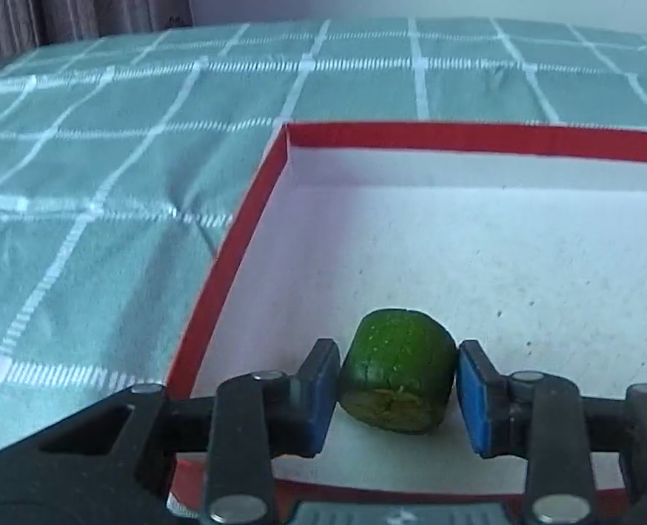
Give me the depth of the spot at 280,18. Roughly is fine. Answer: It's 115cm away.
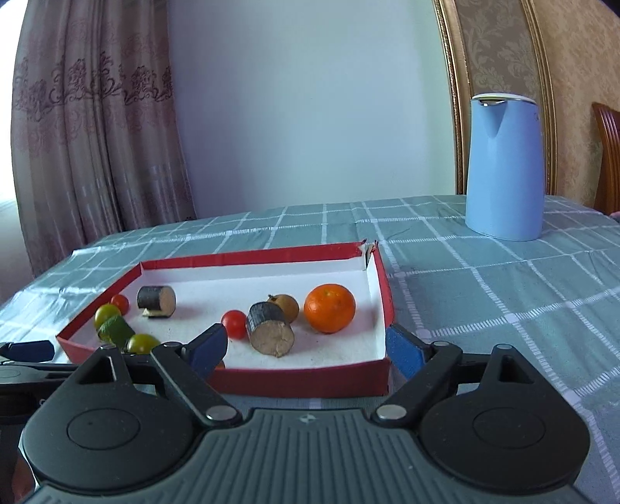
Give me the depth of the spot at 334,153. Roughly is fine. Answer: It's 109cm away.
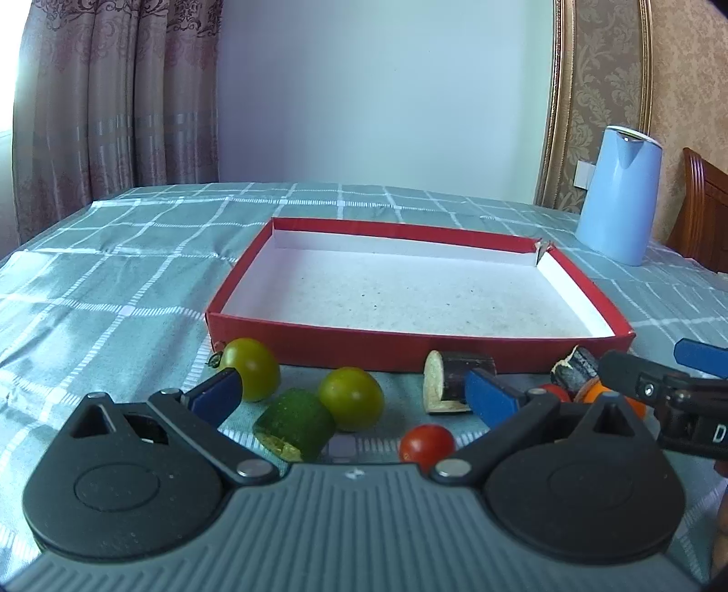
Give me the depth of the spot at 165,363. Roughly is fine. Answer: It's 19cm away.
